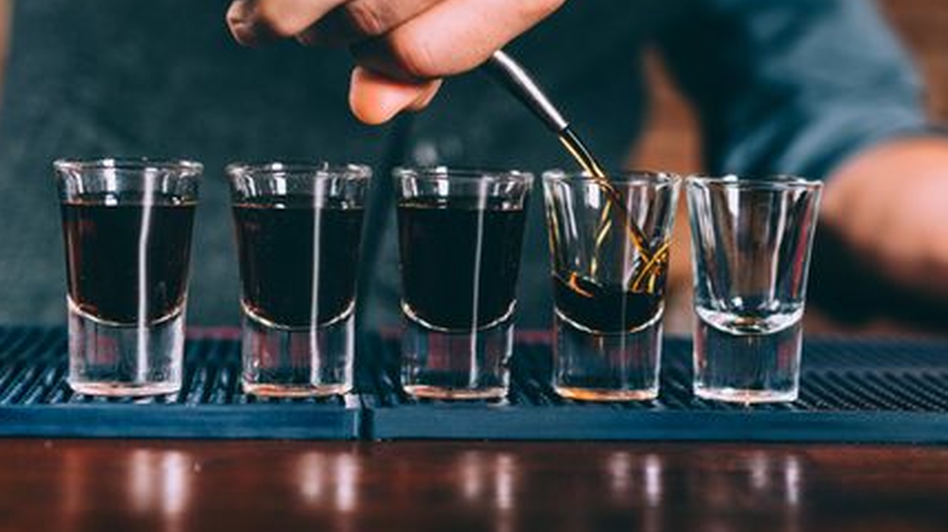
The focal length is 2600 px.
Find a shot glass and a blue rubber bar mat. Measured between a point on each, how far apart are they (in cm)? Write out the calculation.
Shot glass: pixel (127, 271), depth ≈ 81.1 cm
Blue rubber bar mat: pixel (876, 400), depth ≈ 85.7 cm
Gap across the image ≈ 24.1 cm
Depth gap = 85.7 − 81.1 = 4.6 cm
Total distance = √(gap across the image² + depth gap²) = √(24.1² + 4.6²) = 24.5 cm
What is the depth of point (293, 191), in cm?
82.0
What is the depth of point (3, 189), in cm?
122.8
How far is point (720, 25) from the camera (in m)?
1.331
